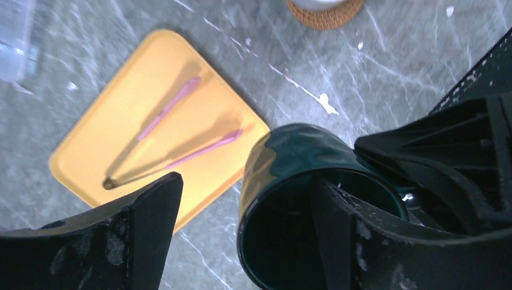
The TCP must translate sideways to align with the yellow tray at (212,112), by 57 mm to the left.
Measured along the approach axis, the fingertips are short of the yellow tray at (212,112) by 189 mm.
